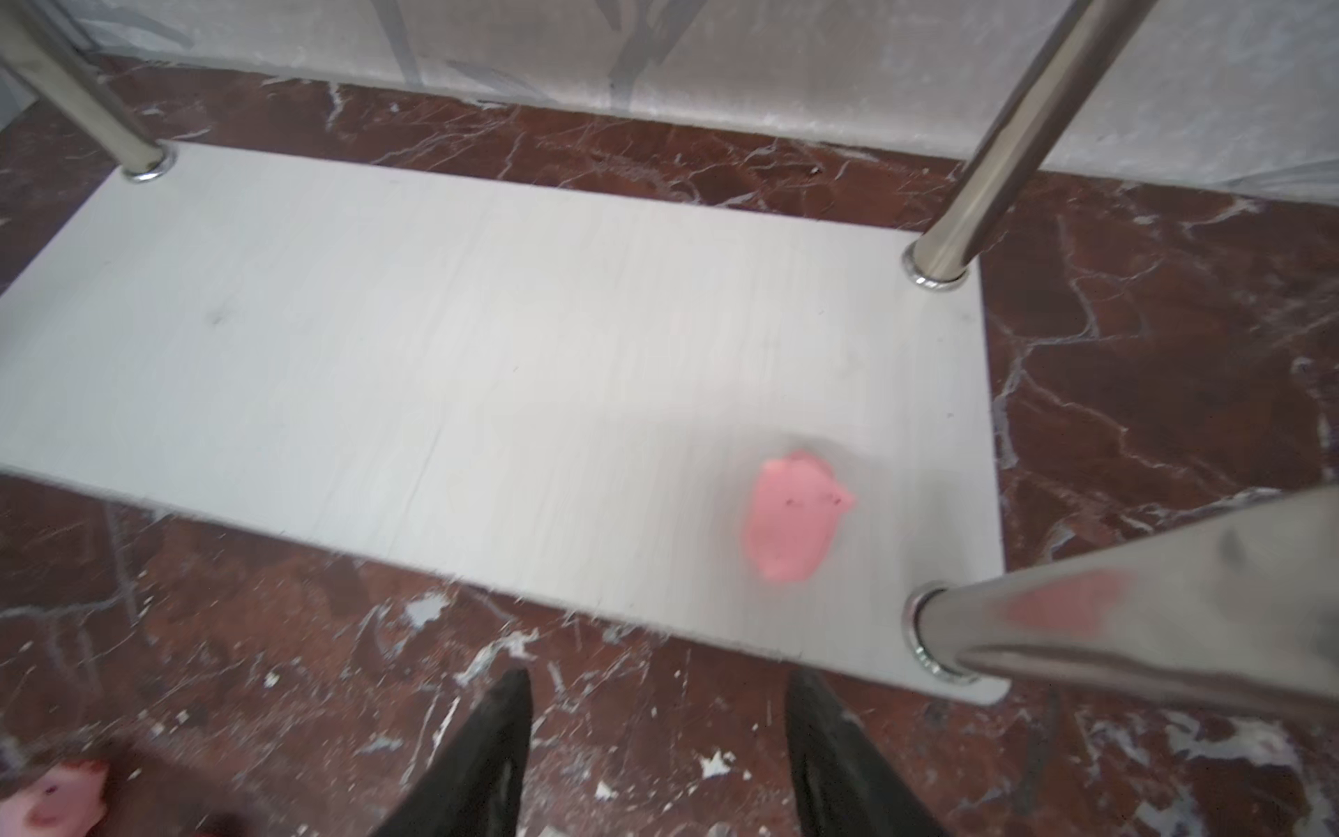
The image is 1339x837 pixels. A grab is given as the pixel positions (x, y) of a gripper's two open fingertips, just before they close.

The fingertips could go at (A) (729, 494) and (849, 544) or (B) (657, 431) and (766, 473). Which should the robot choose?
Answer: A

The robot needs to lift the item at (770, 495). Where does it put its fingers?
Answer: [[718, 492], [849, 566]]

